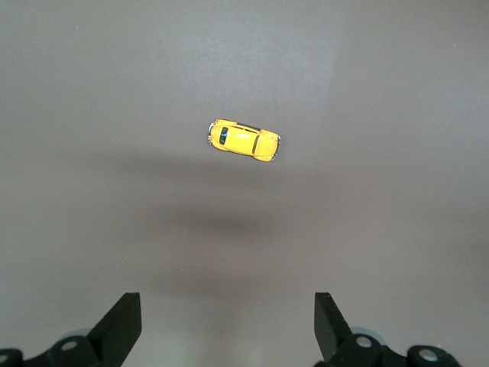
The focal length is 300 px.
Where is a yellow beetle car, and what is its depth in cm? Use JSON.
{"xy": [233, 137], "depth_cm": 44.2}
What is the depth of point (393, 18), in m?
0.446
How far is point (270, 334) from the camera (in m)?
0.581
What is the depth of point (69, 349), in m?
0.102
